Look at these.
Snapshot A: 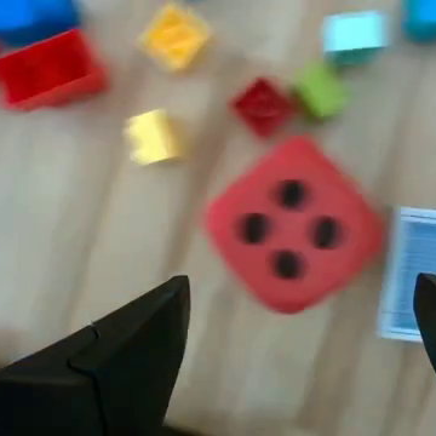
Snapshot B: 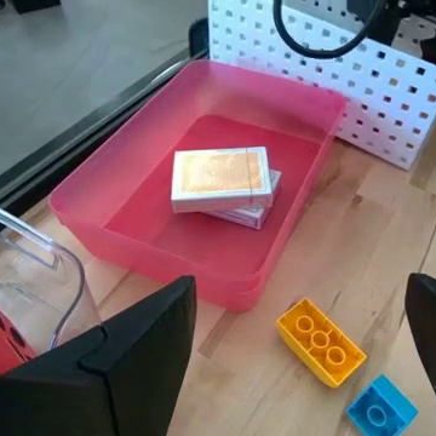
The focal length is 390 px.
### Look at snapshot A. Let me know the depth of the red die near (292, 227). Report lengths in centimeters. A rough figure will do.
20 centimeters

